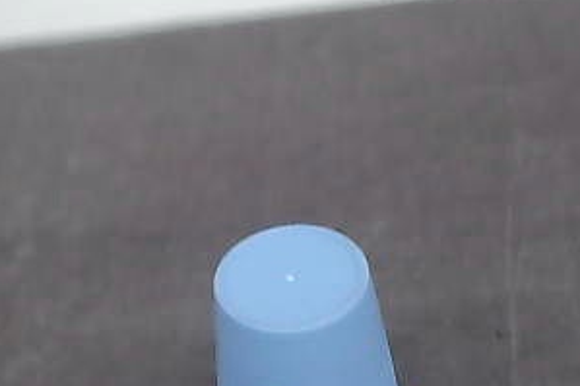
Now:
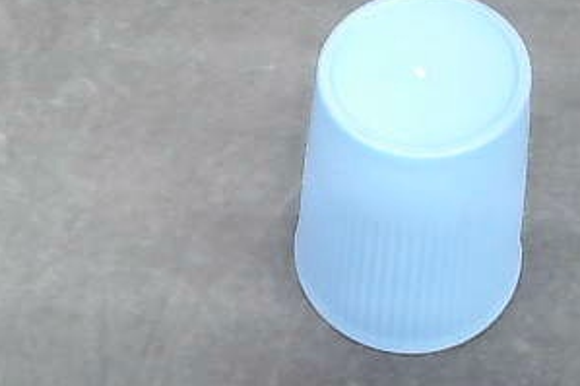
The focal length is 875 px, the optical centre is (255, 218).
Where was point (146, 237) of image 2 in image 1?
out of view
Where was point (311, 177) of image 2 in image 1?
[220, 378]
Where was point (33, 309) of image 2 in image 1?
out of view
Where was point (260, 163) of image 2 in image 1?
out of view
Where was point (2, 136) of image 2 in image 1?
out of view
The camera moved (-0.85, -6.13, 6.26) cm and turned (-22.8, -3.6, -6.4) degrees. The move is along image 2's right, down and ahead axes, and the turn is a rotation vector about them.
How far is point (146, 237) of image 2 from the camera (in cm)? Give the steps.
In image 1: out of view, so can't triangulate
Depth ≈ 34.4 cm
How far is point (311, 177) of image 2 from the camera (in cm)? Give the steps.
In image 1: (220, 378)
Lens distortion: small
Corrected for the turn = (220, 378) rotated by (22.8, 3.6, 6.4) degrees = (278, 24)
Shift in y = 24 - 177 = -153 px
Pixels from centre = 24 - 218 = -194 px
Depth = (focal length × move down - pixels from centre × move ahead) / shift = (875 × (-6.13) - (-194) × 6.26) / (-153) = (-5363.75 - (-1214.44)) / (-153) = -4149.31 / (-153) = 27.1 cm
